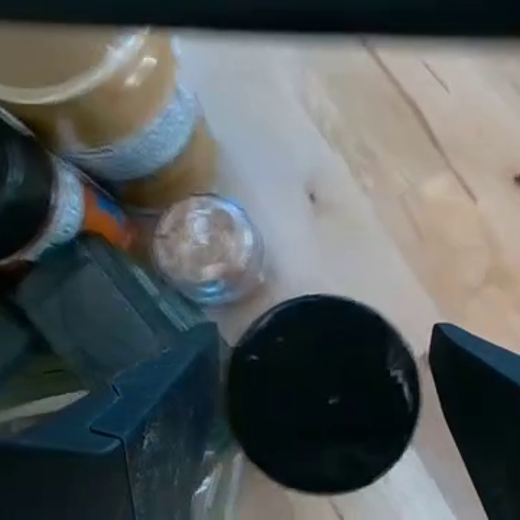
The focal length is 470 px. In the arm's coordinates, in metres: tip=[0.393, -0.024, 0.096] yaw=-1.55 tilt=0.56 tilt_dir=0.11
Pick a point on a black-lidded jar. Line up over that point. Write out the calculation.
Black-lidded jar: at (321, 390)
Going straight down, the gripper lands at: (327, 341)
Error right in the image ≈ -0.001 m
Error up in the image ≈ -0.010 m
Image right, in the arm's axes = (cos(yaw), sin(yaw)) = (cos(-1.55), sin(-1.55)) = (0.021, -1.000)
Image up, in the arm's axes = (-sin(yaw), cos(yaw)) = (1.000, 0.021)
Move = error right × image right + error up × image up = -0.001 × (0.021, -1.000) + (-0.010) × (1.000, 0.021) = (-0.010, 0.001) m
New position = tip + move = (0.393, -0.024) + (-0.010, 0.001) = (0.383, -0.023) m
Distance to move = √((-0.010)² + 0.001²) = 0.010 m
Lined up to begin with (within 0.02 m)? 0.010 < 0.02, so yes
